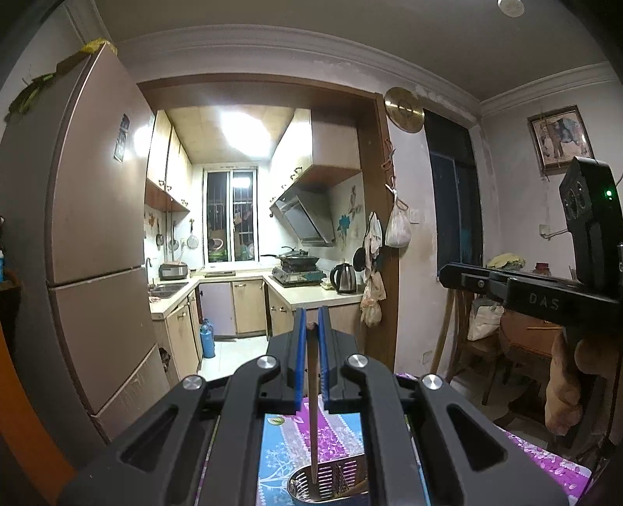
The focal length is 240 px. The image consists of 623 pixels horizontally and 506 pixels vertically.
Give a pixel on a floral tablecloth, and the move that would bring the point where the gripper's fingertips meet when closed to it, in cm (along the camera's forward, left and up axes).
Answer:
(280, 448), offset (26.9, 7.0, -38.3)

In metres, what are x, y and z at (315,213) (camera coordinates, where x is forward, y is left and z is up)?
(2.088, -0.021, 0.395)

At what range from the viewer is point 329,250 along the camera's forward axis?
224.3 centimetres

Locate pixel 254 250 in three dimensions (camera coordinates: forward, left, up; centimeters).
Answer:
(331.9, 82.9, 10.6)

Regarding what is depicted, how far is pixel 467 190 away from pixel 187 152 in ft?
9.901

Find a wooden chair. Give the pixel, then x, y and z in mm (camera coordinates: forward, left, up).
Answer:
(463, 343), at (1457, -1136, -640)

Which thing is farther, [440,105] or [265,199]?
[265,199]

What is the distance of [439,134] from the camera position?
5.171ft

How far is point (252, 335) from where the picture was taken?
2.806 metres

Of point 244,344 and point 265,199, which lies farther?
point 265,199

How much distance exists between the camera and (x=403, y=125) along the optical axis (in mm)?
1333

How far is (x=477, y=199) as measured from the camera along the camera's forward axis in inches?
70.02

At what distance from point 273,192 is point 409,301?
2139 mm

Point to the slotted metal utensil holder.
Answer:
[331,481]

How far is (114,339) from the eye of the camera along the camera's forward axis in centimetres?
51.4

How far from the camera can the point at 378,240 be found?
53.22 inches

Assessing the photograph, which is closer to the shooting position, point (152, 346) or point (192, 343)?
point (152, 346)

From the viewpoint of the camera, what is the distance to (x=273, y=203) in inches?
112.69

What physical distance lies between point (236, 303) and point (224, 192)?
1.546m

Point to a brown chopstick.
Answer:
(312, 413)

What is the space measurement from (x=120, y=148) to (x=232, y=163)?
2718 mm
